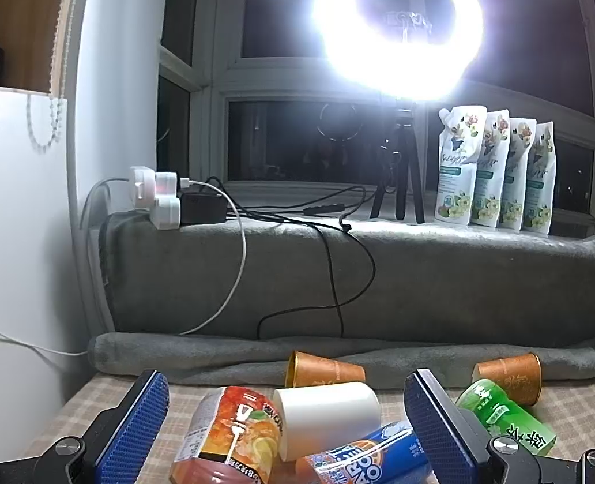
Query: What's the distance from my viewpoint to point [237, 170], in inches? Answer in a sentence.
Result: Its depth is about 46.8 inches.
Query: Which of these is closer to the viewer: point [524, 160] or point [341, 186]? Answer in a sentence.
Result: Point [524, 160] is closer to the camera.
Query: What is the distance between point [524, 160] and point [94, 455], measured point to point, in inches? Answer in a sentence.
Result: It's about 27.4 inches.
